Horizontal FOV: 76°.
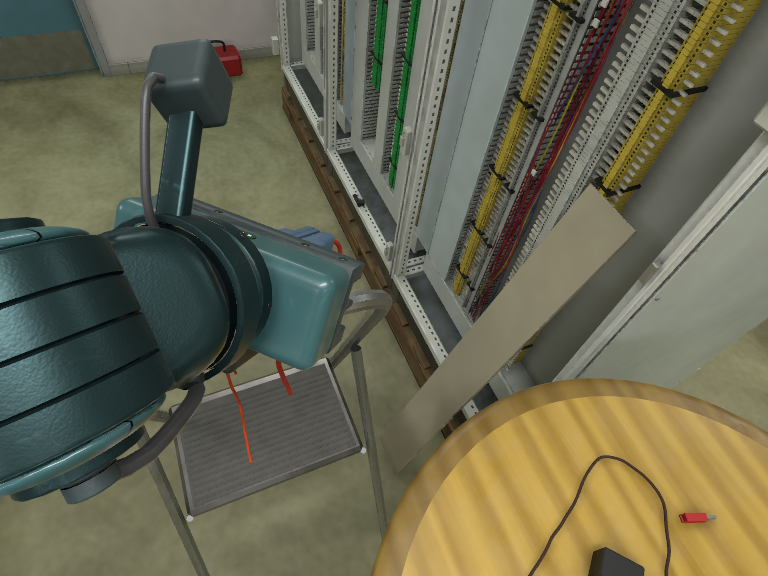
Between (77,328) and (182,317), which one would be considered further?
(182,317)

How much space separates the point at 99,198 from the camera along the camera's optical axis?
2.384 meters

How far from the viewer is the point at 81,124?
2.693 meters

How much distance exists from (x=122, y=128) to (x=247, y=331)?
3.013 m

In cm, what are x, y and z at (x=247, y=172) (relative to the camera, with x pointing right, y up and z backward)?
(-72.3, 61.2, -258.8)

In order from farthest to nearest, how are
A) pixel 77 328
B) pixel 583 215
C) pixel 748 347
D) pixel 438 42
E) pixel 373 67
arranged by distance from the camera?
pixel 748 347 → pixel 373 67 → pixel 438 42 → pixel 583 215 → pixel 77 328

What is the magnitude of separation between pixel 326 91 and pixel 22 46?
6.479ft

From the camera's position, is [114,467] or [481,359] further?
[481,359]

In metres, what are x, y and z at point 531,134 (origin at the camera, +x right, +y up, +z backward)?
(0.341, 0.354, -1.128)

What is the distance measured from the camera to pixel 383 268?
205.3cm

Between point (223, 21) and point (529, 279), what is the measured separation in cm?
279.3

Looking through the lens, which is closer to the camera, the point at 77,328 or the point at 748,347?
the point at 77,328

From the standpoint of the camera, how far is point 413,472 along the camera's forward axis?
5.737ft

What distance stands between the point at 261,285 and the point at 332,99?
2.080 m

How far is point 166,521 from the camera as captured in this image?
62.39 inches

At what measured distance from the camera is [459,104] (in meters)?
1.355

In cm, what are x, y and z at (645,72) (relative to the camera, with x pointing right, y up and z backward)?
(44.2, 36.5, -82.7)

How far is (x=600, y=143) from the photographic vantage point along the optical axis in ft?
3.138

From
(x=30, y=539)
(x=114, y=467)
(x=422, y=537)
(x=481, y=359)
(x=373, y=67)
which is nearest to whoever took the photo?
(x=114, y=467)

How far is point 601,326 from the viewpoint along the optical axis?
2.998ft

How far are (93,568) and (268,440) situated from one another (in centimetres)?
91.8

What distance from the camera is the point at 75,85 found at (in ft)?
9.494

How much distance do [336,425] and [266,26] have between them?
289.9 centimetres
